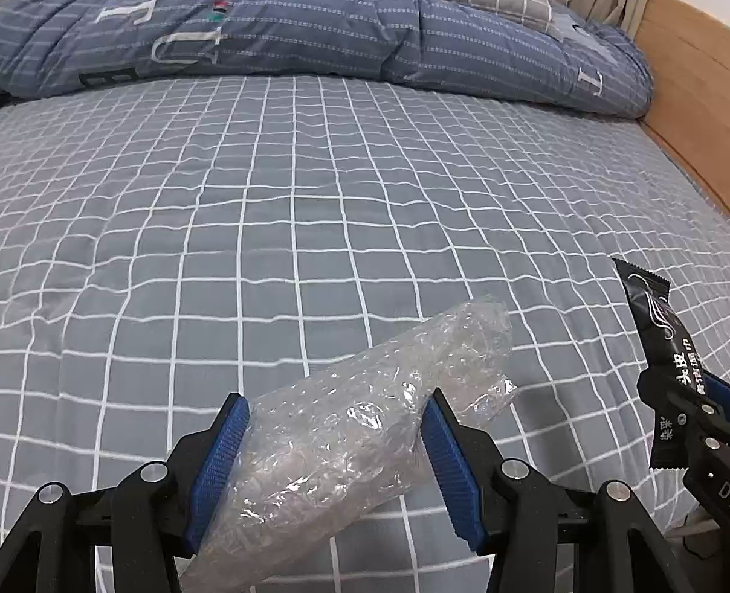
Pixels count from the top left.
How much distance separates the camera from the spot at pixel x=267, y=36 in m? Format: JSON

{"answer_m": 0.568}

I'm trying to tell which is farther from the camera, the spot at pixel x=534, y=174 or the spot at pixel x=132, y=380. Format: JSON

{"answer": "spot at pixel x=534, y=174"}

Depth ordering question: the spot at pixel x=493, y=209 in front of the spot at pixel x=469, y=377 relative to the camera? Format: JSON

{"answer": false}

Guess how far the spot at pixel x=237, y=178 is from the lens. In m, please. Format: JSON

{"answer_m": 0.388}

